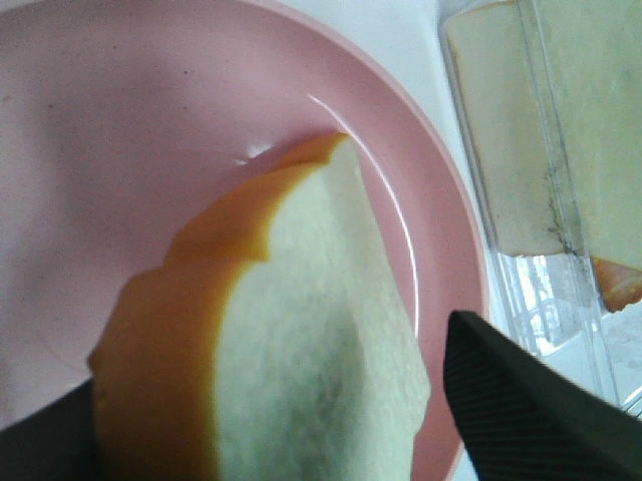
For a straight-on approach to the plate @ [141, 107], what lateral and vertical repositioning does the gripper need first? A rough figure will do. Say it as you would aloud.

Five centimetres to the left, then five centimetres up

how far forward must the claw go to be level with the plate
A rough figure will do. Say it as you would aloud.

Five centimetres

